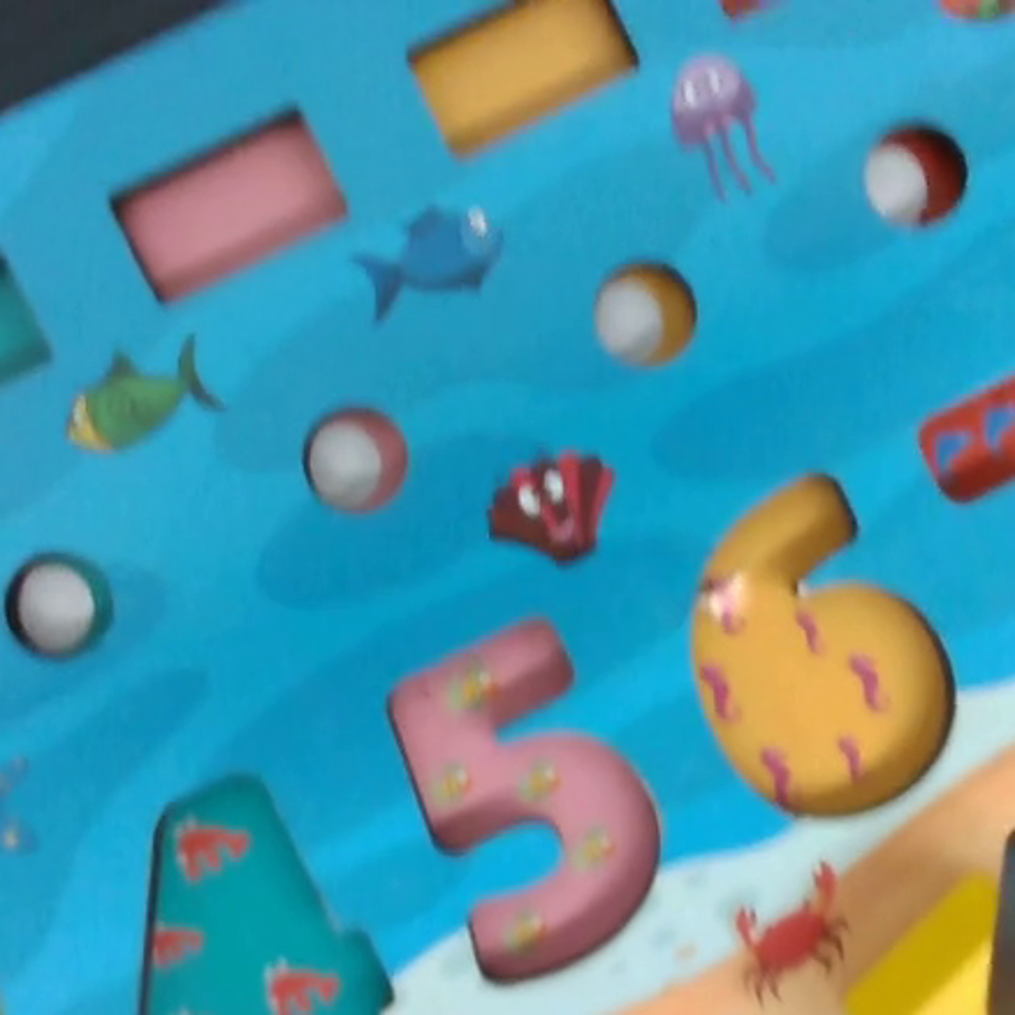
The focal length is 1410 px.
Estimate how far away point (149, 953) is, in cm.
17.6
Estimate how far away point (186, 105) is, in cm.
18.6
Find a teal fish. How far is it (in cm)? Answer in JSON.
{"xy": [128, 404], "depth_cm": 18.0}
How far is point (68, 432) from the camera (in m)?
0.18
